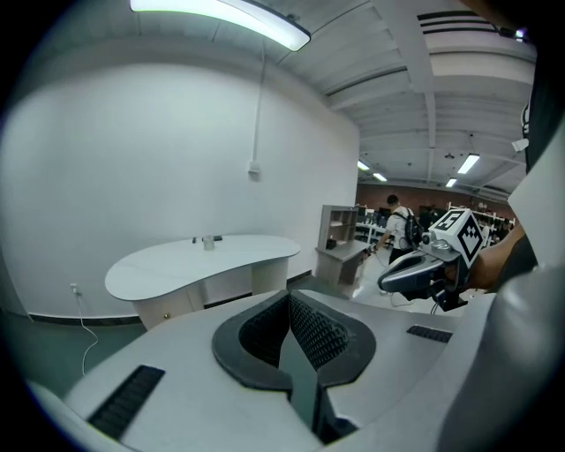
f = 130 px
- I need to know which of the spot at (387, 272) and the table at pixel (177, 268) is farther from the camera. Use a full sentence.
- Comparing how far the spot at (387, 272) and the table at pixel (177, 268) are from the camera, the farther is the table at pixel (177, 268).
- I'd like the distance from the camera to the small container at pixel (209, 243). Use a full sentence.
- The range from the camera to the small container at pixel (209, 243) is 77.1 cm.
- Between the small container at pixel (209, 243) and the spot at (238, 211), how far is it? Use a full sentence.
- The actual distance between the spot at (238, 211) and the small container at pixel (209, 243) is close to 42.5 cm.
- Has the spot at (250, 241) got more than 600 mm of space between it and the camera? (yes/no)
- yes
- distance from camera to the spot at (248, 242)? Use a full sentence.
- In camera coordinates, the spot at (248, 242) has a depth of 98.9 cm.
